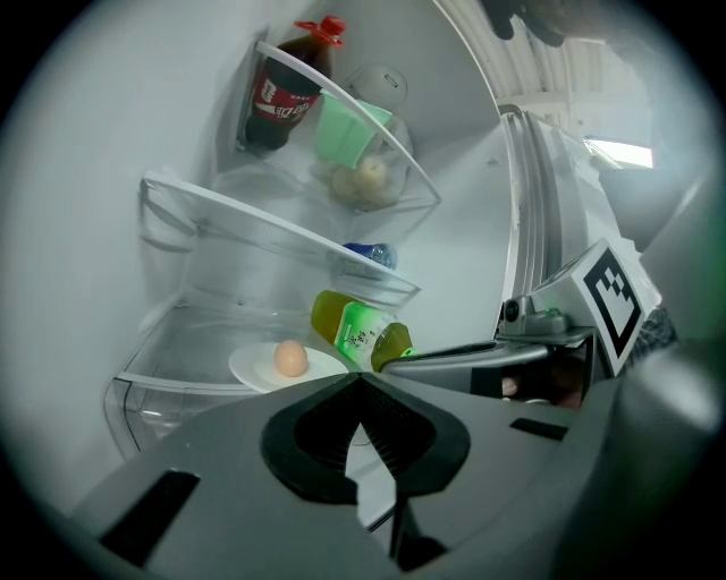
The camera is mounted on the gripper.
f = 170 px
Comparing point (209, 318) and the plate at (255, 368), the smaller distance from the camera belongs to the plate at (255, 368).
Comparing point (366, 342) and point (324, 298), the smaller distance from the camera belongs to point (366, 342).
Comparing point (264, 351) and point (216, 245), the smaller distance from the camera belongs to point (264, 351).
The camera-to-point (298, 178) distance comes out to 38.4 cm.
